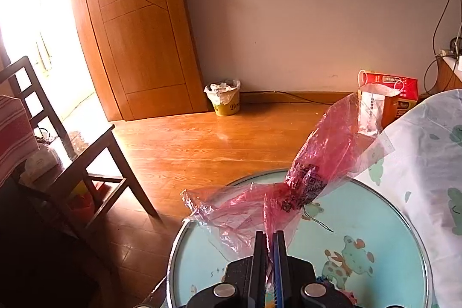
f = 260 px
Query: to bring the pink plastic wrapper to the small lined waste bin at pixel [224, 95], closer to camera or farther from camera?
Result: Farther.
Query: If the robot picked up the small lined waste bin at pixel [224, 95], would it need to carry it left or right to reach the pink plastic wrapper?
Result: Right.
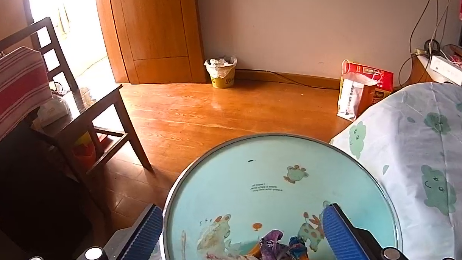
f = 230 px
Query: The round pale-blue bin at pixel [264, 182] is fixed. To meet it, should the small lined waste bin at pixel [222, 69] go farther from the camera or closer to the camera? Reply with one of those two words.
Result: Closer.
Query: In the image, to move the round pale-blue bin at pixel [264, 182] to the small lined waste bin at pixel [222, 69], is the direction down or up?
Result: Up.
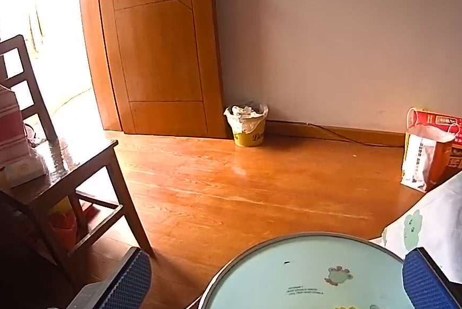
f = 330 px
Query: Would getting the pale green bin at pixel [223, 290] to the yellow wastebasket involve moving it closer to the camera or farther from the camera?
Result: Farther.
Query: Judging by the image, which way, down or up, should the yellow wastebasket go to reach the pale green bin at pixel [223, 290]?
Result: Down.
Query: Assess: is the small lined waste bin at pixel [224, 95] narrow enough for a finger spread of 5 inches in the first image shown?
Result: Nope.
